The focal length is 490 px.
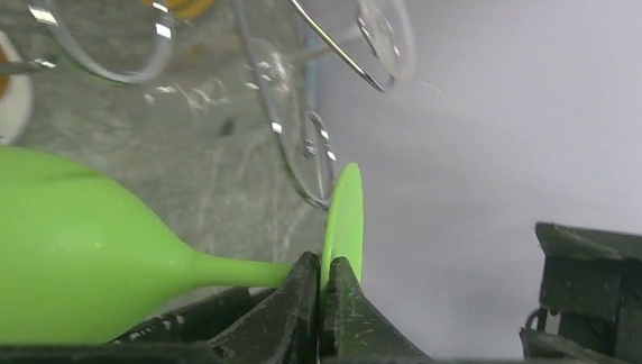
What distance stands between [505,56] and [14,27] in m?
0.591

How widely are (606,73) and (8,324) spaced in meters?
0.700

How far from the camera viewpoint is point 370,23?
0.871 feet

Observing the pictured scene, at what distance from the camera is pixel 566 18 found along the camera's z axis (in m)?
0.649

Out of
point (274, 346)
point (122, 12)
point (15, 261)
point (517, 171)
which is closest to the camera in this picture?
point (274, 346)

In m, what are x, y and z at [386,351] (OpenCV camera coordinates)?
(0.011, 0.028, 0.077)

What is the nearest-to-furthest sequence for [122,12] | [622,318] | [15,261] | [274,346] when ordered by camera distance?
[274,346] < [15,261] < [622,318] < [122,12]

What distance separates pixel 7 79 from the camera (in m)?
0.411

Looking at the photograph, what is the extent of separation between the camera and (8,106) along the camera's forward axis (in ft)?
1.344

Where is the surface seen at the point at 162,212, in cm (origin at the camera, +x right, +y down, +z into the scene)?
(-17.5, 3.5, 54.4)

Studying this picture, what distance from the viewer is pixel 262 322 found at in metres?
0.093

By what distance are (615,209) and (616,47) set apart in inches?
8.39

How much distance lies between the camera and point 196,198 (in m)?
0.590

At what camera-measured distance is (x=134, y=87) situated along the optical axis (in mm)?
537

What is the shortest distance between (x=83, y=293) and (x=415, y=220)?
2.222ft

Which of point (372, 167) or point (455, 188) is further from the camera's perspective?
point (372, 167)

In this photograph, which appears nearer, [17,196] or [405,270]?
[17,196]

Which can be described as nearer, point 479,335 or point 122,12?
point 122,12

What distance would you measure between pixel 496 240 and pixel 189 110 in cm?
47.4

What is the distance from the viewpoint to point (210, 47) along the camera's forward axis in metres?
0.641

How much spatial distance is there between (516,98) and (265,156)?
1.219 feet

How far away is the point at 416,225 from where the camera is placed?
78.2cm

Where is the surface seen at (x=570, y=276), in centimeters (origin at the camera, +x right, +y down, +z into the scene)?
(16.9, 6.4, 31.3)
